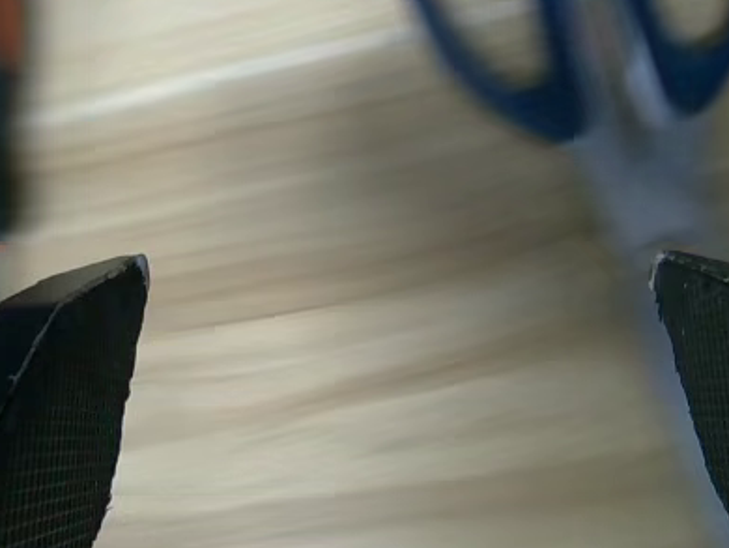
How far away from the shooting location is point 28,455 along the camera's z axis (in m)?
0.066

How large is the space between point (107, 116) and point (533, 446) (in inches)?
5.09

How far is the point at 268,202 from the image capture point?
17.7 cm

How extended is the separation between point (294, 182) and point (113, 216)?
0.152ft

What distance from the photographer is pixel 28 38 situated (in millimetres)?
186

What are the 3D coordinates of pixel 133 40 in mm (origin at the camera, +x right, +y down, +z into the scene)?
(-60, -61, 185)

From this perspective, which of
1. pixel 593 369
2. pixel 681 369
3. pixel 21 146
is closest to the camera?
pixel 681 369

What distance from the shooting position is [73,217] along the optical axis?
181 mm

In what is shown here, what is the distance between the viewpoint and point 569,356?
0.533ft

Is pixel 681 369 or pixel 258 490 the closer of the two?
pixel 681 369

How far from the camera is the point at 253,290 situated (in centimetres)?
17.5

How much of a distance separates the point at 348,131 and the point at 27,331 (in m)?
0.118

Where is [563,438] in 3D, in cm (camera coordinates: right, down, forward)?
(4.2, 3.5, 16.0)

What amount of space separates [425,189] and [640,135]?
0.049m

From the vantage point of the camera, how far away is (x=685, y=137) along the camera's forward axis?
16.2 cm

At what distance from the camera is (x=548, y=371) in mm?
163

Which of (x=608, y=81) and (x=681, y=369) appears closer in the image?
(x=681, y=369)

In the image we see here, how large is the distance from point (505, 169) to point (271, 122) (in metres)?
0.058

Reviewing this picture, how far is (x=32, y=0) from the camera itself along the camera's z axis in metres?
0.186

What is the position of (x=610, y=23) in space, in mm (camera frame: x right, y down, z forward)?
(56, -57, 166)

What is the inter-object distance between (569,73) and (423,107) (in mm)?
34

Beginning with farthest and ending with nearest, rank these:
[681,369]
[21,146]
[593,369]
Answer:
[21,146] > [593,369] > [681,369]

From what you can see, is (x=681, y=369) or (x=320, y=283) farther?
(x=320, y=283)
